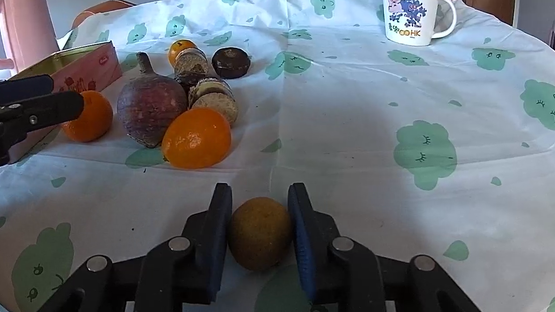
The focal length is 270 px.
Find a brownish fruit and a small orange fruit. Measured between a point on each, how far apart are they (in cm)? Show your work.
Brownish fruit: at (260, 231), depth ~ 9.1 cm
Small orange fruit: at (183, 43), depth ~ 28.4 cm
Gap in the image plane ~ 14.8 cm
Depth gap = 28.4 - 9.1 = 19.3 cm
Total distance = sqrt(gap in the image plane**2 + depth gap**2) = sqrt(14.8**2 + 19.3**2) = 24.3 cm
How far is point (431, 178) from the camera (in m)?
0.130
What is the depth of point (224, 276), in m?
0.097
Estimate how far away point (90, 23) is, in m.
0.541
